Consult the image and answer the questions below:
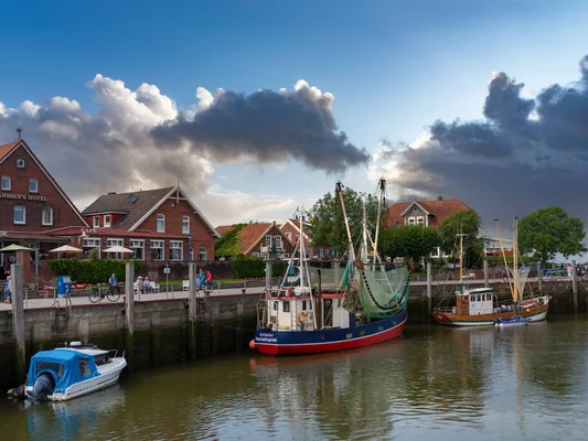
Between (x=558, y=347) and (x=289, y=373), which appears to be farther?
(x=558, y=347)

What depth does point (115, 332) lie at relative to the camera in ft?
97.6

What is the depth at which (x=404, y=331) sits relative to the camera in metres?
46.7

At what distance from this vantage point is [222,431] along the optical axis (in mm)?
20985

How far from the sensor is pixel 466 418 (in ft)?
73.1

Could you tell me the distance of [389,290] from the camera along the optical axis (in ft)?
141

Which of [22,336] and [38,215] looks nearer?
[22,336]

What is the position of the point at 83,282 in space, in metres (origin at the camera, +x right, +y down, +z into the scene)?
(-16.49, 4.88, 47.20)

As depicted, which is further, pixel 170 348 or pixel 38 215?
pixel 38 215

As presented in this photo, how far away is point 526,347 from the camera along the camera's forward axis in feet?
125

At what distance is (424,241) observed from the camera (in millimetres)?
77278

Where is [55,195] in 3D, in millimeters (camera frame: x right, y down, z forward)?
(-22482, -2340, 56936)

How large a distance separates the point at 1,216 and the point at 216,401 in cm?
3581

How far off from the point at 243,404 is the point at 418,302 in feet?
101

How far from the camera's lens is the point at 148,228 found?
207 feet

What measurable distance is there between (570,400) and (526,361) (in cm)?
896

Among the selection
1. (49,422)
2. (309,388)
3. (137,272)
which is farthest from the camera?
(137,272)

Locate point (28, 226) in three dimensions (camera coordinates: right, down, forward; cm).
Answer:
(-2377, 54, 5399)

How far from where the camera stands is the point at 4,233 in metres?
50.6

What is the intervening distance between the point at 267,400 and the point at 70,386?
809 centimetres

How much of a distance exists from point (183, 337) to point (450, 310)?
27041 millimetres

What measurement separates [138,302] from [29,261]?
15135 millimetres

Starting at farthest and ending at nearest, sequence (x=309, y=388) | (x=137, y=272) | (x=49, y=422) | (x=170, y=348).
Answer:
(x=137, y=272), (x=170, y=348), (x=309, y=388), (x=49, y=422)
